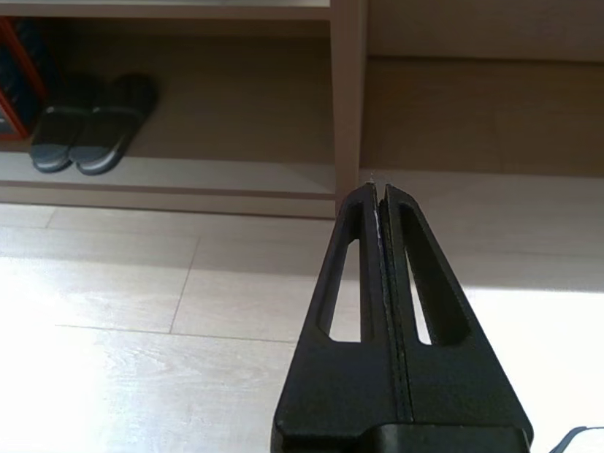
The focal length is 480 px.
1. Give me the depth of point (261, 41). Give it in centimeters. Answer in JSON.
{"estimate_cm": 115.0}
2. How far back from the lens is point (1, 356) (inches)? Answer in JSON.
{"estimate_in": 31.8}
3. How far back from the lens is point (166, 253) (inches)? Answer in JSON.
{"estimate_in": 35.6}
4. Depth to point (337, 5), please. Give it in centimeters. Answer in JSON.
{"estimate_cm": 57.1}
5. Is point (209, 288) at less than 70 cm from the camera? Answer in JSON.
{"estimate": false}
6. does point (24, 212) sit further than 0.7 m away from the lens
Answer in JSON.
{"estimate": true}
